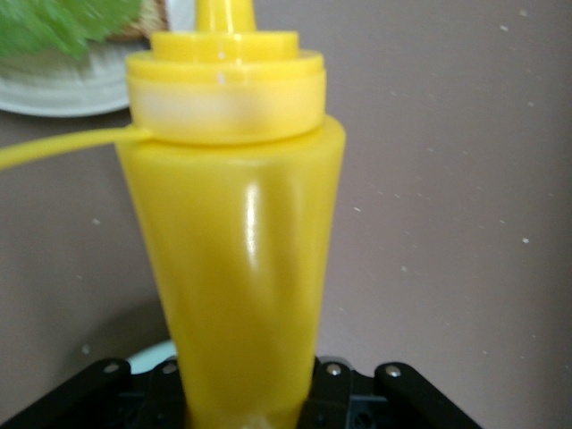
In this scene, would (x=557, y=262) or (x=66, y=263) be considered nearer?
(x=66, y=263)

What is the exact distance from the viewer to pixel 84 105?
0.183 metres

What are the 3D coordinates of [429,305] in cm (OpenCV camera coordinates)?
(12.5, 7.9, 30.5)

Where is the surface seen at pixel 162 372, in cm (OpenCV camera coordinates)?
(-4.0, 5.0, 11.0)

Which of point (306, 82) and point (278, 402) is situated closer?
point (278, 402)

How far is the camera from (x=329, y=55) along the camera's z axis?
231 mm

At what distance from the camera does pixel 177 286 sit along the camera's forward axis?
9.6 centimetres

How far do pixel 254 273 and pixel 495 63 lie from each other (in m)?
0.274

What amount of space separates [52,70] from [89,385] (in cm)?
16.4

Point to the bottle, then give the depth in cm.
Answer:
[237, 268], 9.5 cm

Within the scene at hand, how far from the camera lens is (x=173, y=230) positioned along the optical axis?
94mm

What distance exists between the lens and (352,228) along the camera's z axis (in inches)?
10.47

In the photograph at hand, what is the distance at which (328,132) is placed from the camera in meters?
0.166

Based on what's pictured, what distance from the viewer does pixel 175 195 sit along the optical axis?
0.297ft

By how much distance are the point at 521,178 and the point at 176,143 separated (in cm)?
31.1

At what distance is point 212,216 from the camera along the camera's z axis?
0.302 ft

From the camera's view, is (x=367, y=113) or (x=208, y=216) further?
(x=367, y=113)

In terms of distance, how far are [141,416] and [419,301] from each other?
262 mm
